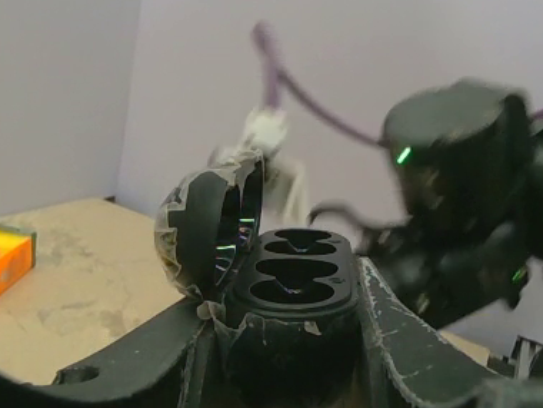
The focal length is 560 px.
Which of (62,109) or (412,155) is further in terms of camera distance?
(62,109)

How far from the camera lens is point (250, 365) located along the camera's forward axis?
0.094 metres

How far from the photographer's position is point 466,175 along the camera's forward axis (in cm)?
24.3

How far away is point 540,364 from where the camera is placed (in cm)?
45.5

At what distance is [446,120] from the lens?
0.248 metres

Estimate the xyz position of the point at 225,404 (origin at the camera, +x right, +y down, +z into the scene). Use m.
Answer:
(-0.008, 0.035, 0.100)

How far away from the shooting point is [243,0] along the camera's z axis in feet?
2.842

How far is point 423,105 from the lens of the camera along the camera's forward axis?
270 mm

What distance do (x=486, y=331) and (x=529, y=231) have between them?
0.555m

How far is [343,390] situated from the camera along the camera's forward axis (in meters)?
0.100

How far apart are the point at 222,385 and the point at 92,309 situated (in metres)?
0.602

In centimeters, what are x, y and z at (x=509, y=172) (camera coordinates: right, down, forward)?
(11.6, -1.5, 26.2)

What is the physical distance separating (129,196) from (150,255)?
0.852 feet

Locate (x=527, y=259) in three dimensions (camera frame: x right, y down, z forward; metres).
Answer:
(0.139, 0.030, 0.290)

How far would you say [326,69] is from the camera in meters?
0.822

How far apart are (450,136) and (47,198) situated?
0.817 metres

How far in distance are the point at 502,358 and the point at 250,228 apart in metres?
0.740

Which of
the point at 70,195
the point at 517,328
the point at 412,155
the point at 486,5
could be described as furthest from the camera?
the point at 70,195

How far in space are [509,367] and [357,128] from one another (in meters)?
0.394

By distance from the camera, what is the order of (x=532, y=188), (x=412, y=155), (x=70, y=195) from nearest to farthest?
(x=412, y=155) → (x=532, y=188) → (x=70, y=195)

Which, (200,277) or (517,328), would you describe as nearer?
(200,277)

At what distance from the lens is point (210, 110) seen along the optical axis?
3.069 ft

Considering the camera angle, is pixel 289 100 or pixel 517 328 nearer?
pixel 517 328
